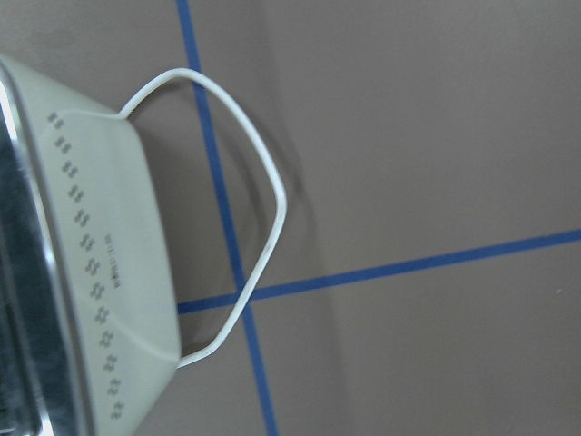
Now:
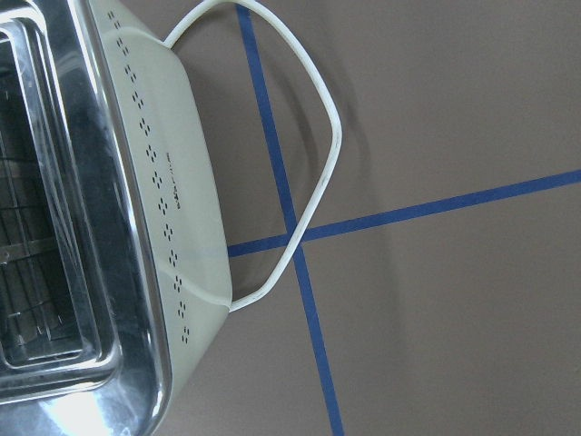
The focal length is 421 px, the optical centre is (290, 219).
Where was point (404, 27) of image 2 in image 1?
[348, 105]
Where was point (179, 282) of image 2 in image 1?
[112, 360]
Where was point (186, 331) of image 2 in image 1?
[119, 407]
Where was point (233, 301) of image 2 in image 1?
[182, 357]
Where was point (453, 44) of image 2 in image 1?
[392, 122]
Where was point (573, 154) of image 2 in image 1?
[502, 225]
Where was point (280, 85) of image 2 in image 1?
[232, 154]
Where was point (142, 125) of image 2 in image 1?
[78, 219]
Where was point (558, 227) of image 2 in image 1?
[489, 293]
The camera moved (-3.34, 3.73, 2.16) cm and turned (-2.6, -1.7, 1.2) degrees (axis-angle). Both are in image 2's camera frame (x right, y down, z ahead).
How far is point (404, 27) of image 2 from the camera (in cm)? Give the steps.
Same point in image 1: (348, 105)
Lens distortion: small
With the camera's turn undone = (348, 105) rotated by (2.6, 1.7, -1.2) degrees = (359, 82)
Shift in y = 82 − 27 = 55 px
Pixels from centre = 82 − 219 = -137 px
Depth = (focal length × move down − pixels from centre × move ahead) / shift = (421 × 3.73 − (-137) × 2.16) / 55 = (1570.33 − (-295.92)) / 55 = 1866.25 / 55 = 33.9 cm
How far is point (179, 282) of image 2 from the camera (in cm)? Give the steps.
Same point in image 1: (112, 360)
Lens distortion: small
With the camera's turn undone = (112, 360) rotated by (2.6, 1.7, -1.2) degrees = (132, 341)
Shift in y = 341 − 282 = 59 px
Pixels from centre = 341 − 219 = 122 px
Depth = (focal length × move down − pixels from centre × move ahead) / shift = (421 × 3.73 − 122 × 2.16) / 59 = (1570.33 − 263.52) / 59 = 1306.81 / 59 = 22.1 cm
